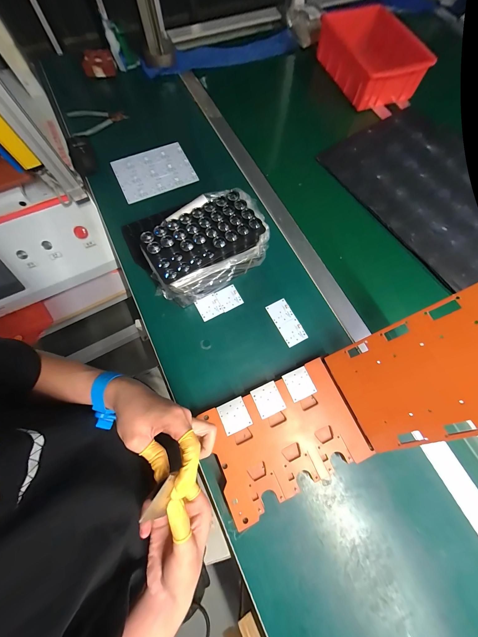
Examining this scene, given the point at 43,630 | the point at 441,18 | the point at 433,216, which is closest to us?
the point at 43,630

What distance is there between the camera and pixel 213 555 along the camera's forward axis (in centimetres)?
43.0

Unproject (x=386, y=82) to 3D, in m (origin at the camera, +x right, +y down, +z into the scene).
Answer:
(0.372, -0.585, 0.585)

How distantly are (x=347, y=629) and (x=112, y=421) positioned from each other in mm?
439

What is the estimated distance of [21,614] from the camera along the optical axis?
0.163 meters

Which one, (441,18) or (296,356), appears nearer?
(296,356)

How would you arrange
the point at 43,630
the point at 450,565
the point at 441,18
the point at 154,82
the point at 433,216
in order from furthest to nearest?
the point at 441,18, the point at 154,82, the point at 433,216, the point at 450,565, the point at 43,630

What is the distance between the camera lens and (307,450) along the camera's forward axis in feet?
1.171

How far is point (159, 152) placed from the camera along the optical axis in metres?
0.615

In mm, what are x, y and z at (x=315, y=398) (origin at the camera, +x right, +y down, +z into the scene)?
(131, 137, 382)

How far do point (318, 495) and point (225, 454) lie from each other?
0.167m

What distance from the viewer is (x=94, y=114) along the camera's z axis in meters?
0.652

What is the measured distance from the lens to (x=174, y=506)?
0.812ft

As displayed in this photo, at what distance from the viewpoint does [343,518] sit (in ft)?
1.148

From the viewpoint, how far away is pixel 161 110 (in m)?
0.683

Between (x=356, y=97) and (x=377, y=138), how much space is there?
0.432 ft

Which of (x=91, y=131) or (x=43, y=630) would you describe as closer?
(x=43, y=630)

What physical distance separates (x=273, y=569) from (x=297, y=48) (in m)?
1.259

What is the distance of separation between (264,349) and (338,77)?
799 mm

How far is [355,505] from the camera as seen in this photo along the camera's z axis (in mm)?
355

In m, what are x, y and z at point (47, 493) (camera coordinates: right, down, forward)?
(-0.172, 0.160, 0.216)

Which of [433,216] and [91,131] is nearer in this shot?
[433,216]

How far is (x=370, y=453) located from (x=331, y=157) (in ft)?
2.138
